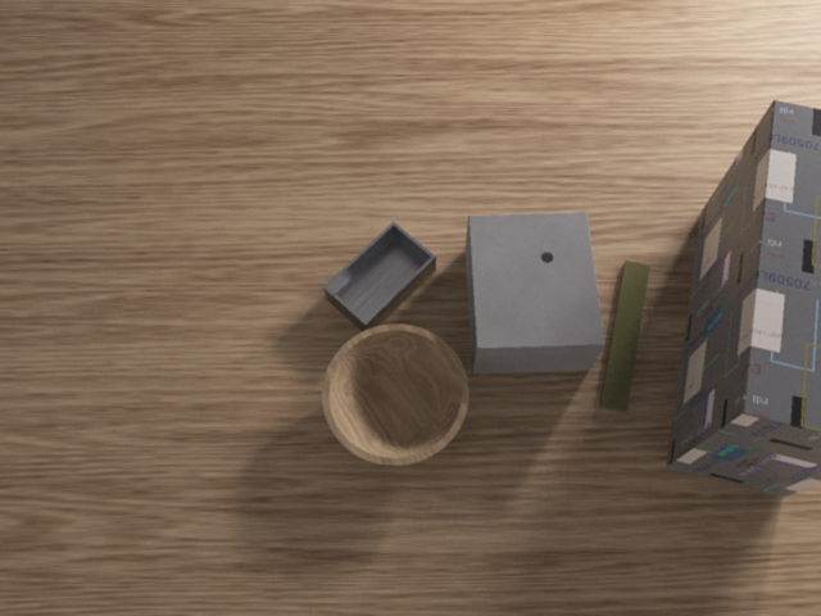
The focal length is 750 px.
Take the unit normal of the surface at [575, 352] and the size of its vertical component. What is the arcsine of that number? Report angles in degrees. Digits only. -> 1
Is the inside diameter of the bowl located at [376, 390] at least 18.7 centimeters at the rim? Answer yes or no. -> No
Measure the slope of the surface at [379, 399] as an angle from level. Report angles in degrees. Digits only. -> 0
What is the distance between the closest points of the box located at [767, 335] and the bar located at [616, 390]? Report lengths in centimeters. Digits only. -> 3.3
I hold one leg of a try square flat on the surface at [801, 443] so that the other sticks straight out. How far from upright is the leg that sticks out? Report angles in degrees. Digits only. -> 90
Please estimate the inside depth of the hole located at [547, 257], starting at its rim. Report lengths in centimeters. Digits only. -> 0.4
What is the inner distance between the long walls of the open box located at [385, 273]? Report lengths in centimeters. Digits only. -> 3.9
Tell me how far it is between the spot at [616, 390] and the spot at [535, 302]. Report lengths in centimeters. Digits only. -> 9.0
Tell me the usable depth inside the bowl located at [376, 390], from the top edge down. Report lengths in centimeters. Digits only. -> 3.1
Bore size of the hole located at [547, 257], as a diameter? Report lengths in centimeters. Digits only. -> 0.9
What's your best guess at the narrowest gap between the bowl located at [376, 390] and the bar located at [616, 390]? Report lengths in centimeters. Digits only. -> 9.8
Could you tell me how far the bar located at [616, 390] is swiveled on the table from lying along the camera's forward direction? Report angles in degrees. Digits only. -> 17
